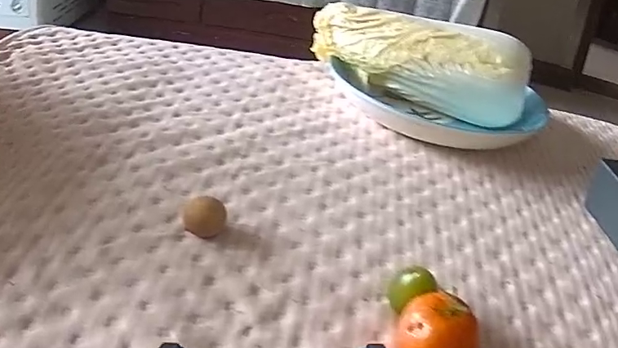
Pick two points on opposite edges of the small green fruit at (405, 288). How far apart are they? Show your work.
Physical size ≈ 2.6 cm
Edge pixels: (387, 299), (431, 274)
Size in the image = √((431 − 387)² + (299 − 274)²) = 51 px
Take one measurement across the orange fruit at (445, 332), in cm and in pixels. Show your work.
Physical size ≈ 3.9 cm
Edge pixels: (395, 331), (477, 333)
Size in the image = √((477 − 395)² + (333 − 331)²) = 82 px
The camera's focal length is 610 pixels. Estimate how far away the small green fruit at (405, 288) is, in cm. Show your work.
Depth = focal length × physical size / size in the image = 610 × 2.6 / 51 = 31.1 cm
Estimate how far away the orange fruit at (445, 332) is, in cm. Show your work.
Depth = focal length × physical size / size in the image = 610 × 3.9 / 82 = 29.0 cm
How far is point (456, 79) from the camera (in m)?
0.481
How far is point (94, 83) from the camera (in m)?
0.499
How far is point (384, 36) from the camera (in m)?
0.498
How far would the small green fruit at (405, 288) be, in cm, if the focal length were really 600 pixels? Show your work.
Depth = focal length × physical size / size in the image = 600 × 2.6 / 51 = 30.6 cm
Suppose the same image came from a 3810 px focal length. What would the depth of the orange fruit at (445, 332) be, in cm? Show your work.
Depth = focal length × physical size / size in the image = 3810 × 3.9 / 82 = 181.2 cm
